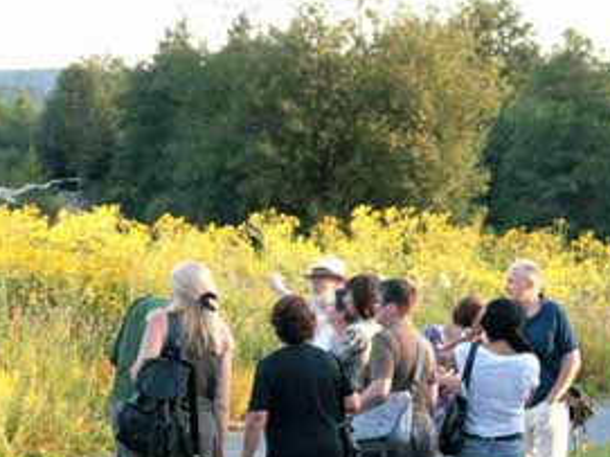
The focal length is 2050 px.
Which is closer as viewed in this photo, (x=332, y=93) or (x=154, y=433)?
(x=154, y=433)

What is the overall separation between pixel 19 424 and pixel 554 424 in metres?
6.88

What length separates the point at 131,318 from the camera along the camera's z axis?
11438 mm

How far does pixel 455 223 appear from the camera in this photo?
51.9 metres

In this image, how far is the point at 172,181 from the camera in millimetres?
62895

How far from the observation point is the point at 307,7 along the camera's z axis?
172ft

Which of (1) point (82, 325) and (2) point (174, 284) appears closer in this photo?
(2) point (174, 284)

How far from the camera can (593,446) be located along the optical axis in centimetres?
2168

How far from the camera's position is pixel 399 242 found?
34.2m

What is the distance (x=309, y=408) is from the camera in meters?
10.2

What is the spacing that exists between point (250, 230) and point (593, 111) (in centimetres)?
3834

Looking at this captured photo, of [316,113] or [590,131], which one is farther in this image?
[590,131]

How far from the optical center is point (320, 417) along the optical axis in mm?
10184

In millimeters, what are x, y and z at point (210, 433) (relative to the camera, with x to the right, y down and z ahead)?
(-470, 1018, 10204)

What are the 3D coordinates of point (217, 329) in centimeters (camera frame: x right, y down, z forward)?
(-44, 51, 1026)

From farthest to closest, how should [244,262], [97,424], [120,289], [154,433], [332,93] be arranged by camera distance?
[332,93] → [244,262] → [120,289] → [97,424] → [154,433]

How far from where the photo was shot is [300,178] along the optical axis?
168ft

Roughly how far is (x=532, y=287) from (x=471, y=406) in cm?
203

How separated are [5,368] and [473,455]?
30.8 feet

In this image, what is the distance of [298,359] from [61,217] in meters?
16.8

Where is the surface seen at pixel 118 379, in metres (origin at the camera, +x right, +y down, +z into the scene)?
(-1.06, 0.86, 11.65)

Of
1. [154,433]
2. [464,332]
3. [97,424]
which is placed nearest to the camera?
[154,433]

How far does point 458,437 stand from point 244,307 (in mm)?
14782
